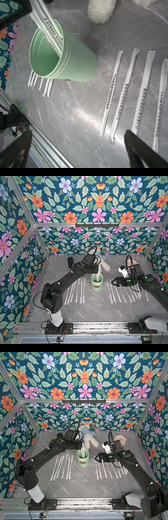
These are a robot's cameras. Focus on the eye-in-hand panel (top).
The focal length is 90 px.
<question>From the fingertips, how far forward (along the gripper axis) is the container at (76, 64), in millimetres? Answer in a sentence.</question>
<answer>Ignoring sideways offset, the container at (76, 64) is ahead of the fingertips along the gripper's axis by 130 mm.</answer>
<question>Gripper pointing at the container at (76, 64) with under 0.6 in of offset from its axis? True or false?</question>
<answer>false</answer>
